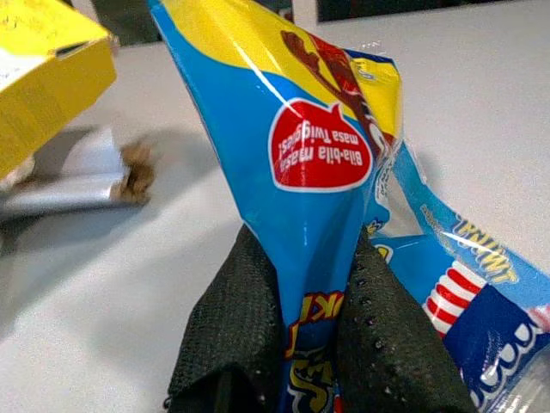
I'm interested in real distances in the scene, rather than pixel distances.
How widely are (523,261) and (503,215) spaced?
0.033 meters

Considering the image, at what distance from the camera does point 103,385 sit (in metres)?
0.113

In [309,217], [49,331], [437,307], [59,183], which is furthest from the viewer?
[59,183]

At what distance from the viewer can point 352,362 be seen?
61mm

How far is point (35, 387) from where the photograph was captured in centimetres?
11.6

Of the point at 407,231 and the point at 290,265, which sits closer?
the point at 290,265

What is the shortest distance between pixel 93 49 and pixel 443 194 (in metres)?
0.183

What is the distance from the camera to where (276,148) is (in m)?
0.064

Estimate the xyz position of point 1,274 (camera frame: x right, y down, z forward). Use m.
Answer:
(-0.130, 0.034, 0.165)

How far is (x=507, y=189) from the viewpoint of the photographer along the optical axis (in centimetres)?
16.3

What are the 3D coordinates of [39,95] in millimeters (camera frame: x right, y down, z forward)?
(-108, -49, 159)

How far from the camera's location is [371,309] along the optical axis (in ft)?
0.201

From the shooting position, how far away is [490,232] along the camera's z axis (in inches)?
5.41

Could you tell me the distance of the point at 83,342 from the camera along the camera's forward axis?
12.8cm

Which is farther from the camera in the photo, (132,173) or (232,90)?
(132,173)

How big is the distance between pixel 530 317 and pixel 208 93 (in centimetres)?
10.8

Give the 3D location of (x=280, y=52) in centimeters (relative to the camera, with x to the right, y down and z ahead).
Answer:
(0.1, -3.1, 7.1)

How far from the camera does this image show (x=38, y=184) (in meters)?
0.182

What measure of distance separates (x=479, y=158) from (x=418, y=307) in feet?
0.511

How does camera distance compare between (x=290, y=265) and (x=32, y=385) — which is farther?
(x=32, y=385)

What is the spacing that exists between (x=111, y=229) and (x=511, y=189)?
199 millimetres

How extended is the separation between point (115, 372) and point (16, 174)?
125mm

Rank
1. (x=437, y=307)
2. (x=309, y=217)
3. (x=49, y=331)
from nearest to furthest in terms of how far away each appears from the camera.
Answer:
(x=309, y=217) → (x=437, y=307) → (x=49, y=331)
